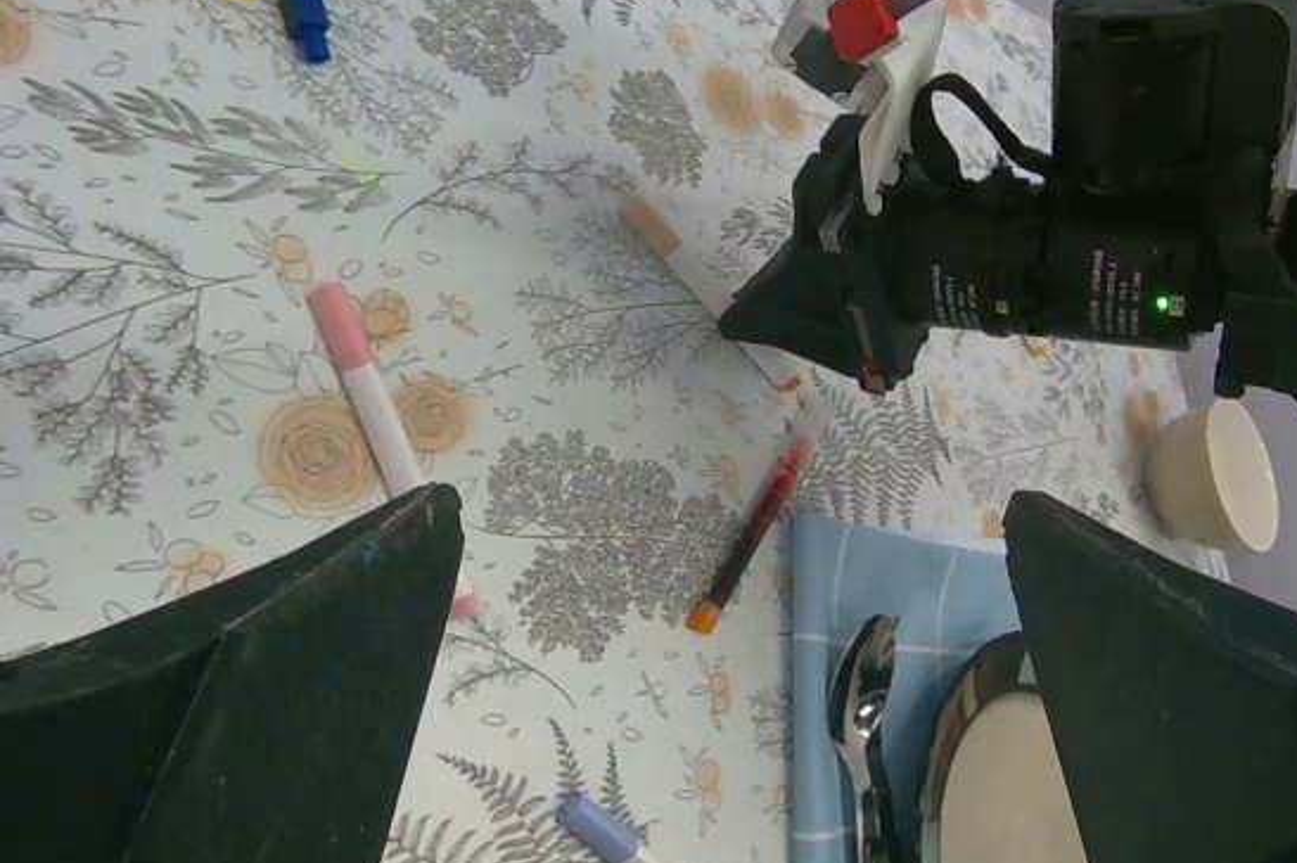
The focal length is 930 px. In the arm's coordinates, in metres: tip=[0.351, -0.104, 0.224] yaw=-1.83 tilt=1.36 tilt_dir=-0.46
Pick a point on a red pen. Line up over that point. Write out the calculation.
Red pen: pixel (752, 527)
Where the gripper would land: (294, 637)
Offset right in the picture ~ 0.186 m
Offset up in the picture ~ 0.068 m
Picture right, in the arm's axes = (cos(yaw), sin(yaw)) = (cos(-1.83), sin(-1.83)) = (-0.256, -0.967)
Picture up, in the arm's axes = (-sin(yaw), cos(yaw)) = (0.967, -0.256)
Move = offset right * picture right + offset up * picture up = 0.186 * (-0.256, -0.967) + 0.068 * (0.967, -0.256) = (0.018, -0.197) m
Target = tip + move = (0.351, -0.104) + (0.018, -0.197) = (0.369, -0.301) m
Length of the move = sqrt(0.018**2 + (-0.197)**2) = 0.198 m
Lined up before the move (within 0.02 m)? 0.198 >= 0.02, so no
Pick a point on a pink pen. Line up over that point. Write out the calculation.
Pink pen: pixel (366, 368)
Where the gripper would land: (294, 637)
Offset right in the picture ~ 0.003 m
Offset up in the picture ~ 0.089 m
Picture right, in the arm's axes = (cos(yaw), sin(yaw)) = (cos(-1.83), sin(-1.83)) = (-0.256, -0.967)
Picture up, in the arm's axes = (-sin(yaw), cos(yaw)) = (0.967, -0.256)
Move = offset right * picture right + offset up * picture up = 0.003 * (-0.256, -0.967) + 0.089 * (0.967, -0.256) = (0.085, -0.026) m
Target = tip + move = (0.351, -0.104) + (0.085, -0.026) = (0.436, -0.130) m
Length of the move = sqrt(0.085**2 + (-0.026)**2) = 0.089 m
Lined up before the move (within 0.02 m)? 0.089 >= 0.02, so no
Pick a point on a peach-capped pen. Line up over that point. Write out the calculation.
Peach-capped pen: pixel (672, 254)
Where the gripper would land: (294, 637)
Offset right in the picture ~ 0.133 m
Offset up in the picture ~ 0.188 m
Picture right, in the arm's axes = (cos(yaw), sin(yaw)) = (cos(-1.83), sin(-1.83)) = (-0.256, -0.967)
Picture up, in the arm's axes = (-sin(yaw), cos(yaw)) = (0.967, -0.256)
Move = offset right * picture right + offset up * picture up = 0.133 * (-0.256, -0.967) + 0.188 * (0.967, -0.256) = (0.148, -0.177) m
Target = tip + move = (0.351, -0.104) + (0.148, -0.177) = (0.499, -0.281) m
Length of the move = sqrt(0.148**2 + (-0.177)**2) = 0.231 m
Lined up before the move (within 0.02 m)? 0.231 >= 0.02, so no
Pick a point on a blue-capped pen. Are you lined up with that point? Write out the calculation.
Blue-capped pen: pixel (624, 847)
Where the gripper would land: (294, 637)
Offset right in the picture ~ 0.124 m
Offset up in the picture ~ -0.062 m
Picture right, in the arm's axes = (cos(yaw), sin(yaw)) = (cos(-1.83), sin(-1.83)) = (-0.256, -0.967)
Picture up, in the arm's axes = (-sin(yaw), cos(yaw)) = (0.967, -0.256)
Move = offset right * picture right + offset up * picture up = 0.124 * (-0.256, -0.967) + (-0.062) * (0.967, -0.256) = (-0.092, -0.104) m
Target = tip + move = (0.351, -0.104) + (-0.092, -0.104) = (0.259, -0.208) m
Length of the move = sqrt((-0.092)**2 + (-0.104)**2) = 0.139 m
Lined up (within 0.02 m)? 0.139 >= 0.02, so no
